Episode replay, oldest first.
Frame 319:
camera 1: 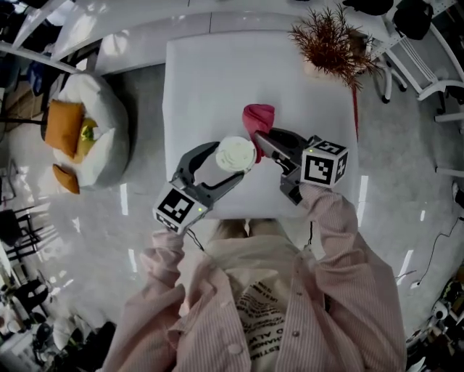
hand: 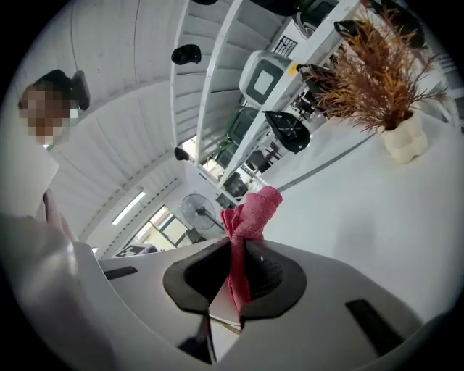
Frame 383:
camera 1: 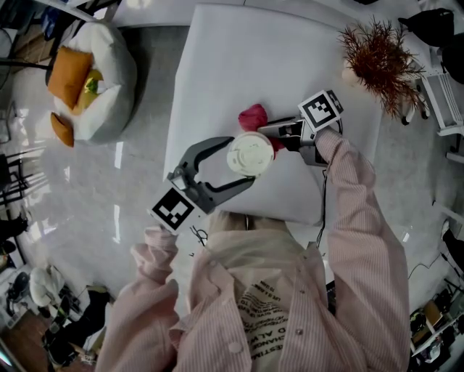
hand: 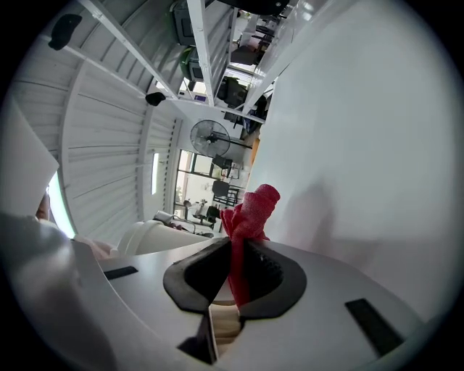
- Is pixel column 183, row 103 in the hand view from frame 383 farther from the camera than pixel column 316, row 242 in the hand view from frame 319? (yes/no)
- yes
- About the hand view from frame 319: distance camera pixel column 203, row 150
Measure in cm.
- 124.6 cm
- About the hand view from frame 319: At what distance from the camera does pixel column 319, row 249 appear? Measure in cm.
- 17.6 cm
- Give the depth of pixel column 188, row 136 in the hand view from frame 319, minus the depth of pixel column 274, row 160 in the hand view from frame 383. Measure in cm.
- 125.3 cm
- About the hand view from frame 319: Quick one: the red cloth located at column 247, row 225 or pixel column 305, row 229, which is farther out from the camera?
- pixel column 305, row 229
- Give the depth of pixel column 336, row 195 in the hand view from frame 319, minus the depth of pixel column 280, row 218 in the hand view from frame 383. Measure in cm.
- 7.3 cm
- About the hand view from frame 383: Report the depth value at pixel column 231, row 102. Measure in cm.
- 167.2 cm
